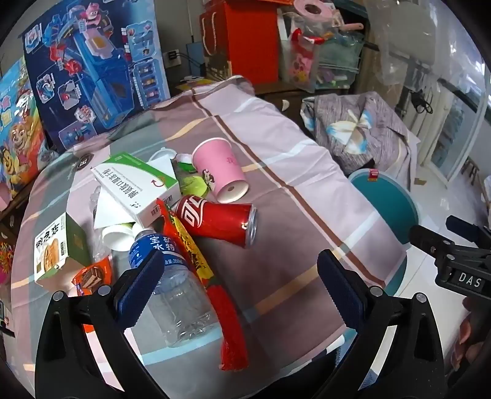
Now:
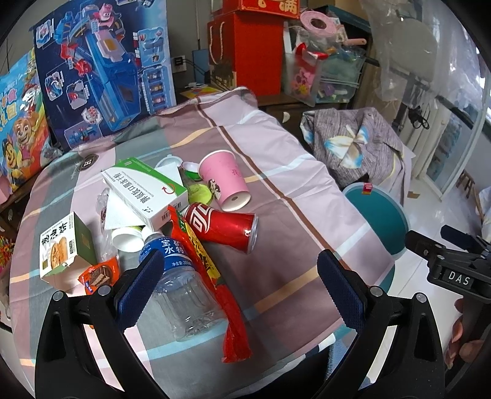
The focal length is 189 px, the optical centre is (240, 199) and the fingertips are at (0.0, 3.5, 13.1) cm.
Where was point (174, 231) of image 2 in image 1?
[166, 227]
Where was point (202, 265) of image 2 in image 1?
[192, 263]
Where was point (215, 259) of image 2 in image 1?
[210, 256]
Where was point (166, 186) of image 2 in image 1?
[156, 178]
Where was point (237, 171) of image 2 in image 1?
[232, 160]
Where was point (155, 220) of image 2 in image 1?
[144, 215]
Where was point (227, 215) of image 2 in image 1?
[222, 207]
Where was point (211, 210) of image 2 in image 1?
[203, 202]
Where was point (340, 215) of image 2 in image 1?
[347, 203]
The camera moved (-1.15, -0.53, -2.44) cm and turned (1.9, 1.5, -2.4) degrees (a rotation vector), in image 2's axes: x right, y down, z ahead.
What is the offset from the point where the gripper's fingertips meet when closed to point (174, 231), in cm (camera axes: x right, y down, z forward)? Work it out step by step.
Same point in image 1: (166, 227)
Lens distortion: too large to triangulate
Depth ≈ 22.7 cm
Right of the camera ≈ -8.3 cm
Down from the camera ≈ 4.0 cm
Offset = (right, down, depth) - fingertips = (-8.3, 4.0, 22.7) - (0.0, 3.5, 13.1) = (-8.3, 0.5, 9.6) cm
Would the fingertips close on that exact spot? no
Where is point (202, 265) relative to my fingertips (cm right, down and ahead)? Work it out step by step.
Same point in image 1: (192, 263)
Lens distortion: small
With the camera's turn undone = (192, 263) rotated by (-1.9, -1.5, 2.4) degrees = (183, 268)
Shift in x = 183 - 202 = -19 px
Pixels from centre = 183 - 240 = -57 px
Depth = (focal length × move right - pixels from centre × move ahead) / shift = (189 × (-1.15) - (-57) × (-2.44)) / (-19) = (-217.35 - 139.08) / (-19) = -356.43 / (-19) = 18.8 cm
Right of the camera ≈ -3.9 cm
Down from the camera ≈ 6.8 cm
Offset = (right, down, depth) - fingertips = (-3.9, 6.8, 18.8) - (0.0, 3.5, 13.1) = (-3.9, 3.3, 5.7) cm
Would the fingertips close on that exact spot? no
